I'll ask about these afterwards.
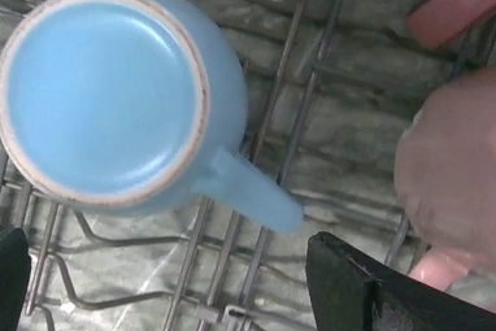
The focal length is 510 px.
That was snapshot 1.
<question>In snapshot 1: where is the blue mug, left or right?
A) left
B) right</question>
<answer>A) left</answer>
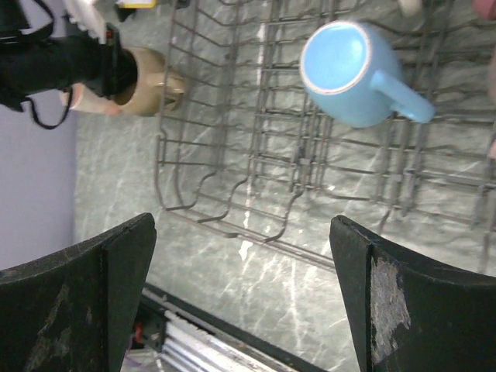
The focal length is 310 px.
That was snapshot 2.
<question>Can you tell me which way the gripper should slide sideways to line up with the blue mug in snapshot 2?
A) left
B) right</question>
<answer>B) right</answer>
